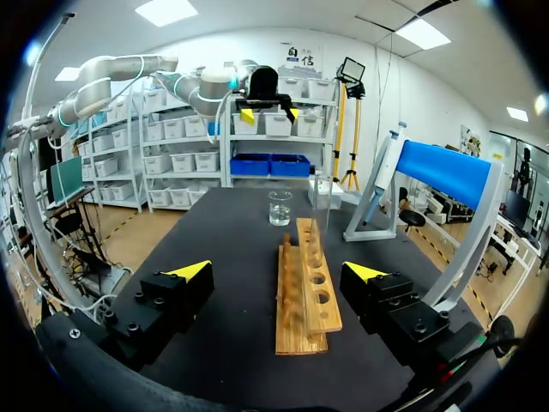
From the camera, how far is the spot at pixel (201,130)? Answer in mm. 1716 mm
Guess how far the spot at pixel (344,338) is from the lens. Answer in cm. 19.2 cm
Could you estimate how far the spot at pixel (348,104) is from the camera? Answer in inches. 81.8 in
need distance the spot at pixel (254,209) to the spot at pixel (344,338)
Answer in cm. 46.9 cm
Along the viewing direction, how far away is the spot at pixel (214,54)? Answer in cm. 179.2 cm
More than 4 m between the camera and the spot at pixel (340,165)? No
